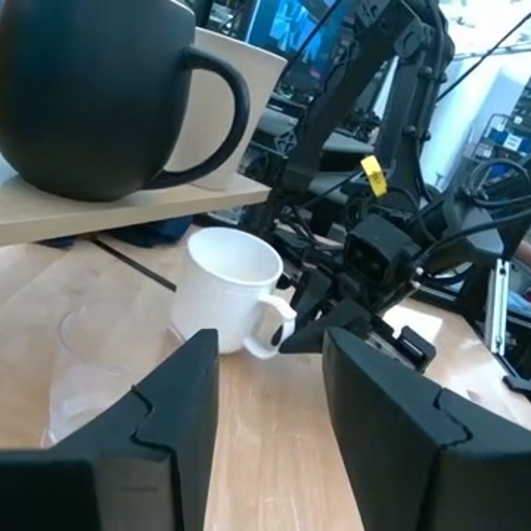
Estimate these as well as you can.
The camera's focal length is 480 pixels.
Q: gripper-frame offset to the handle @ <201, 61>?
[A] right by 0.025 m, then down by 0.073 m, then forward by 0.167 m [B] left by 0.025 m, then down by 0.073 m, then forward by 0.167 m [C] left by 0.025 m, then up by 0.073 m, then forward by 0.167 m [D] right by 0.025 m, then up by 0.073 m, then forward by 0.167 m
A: C
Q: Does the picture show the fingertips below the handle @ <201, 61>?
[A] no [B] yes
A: B
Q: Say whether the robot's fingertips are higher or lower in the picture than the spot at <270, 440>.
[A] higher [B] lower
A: A
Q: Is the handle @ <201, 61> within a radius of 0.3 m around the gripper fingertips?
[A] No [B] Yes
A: B
